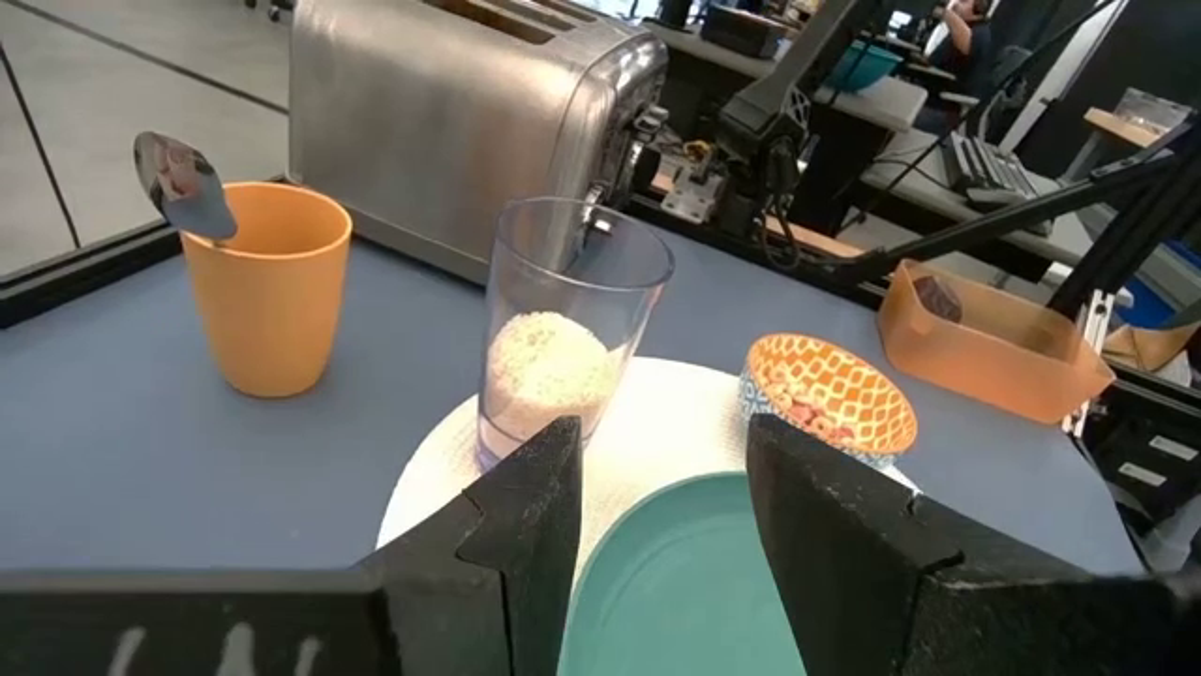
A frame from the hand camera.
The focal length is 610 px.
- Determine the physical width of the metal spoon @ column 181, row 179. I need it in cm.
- 3 cm
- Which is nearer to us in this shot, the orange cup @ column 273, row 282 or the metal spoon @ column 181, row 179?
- the metal spoon
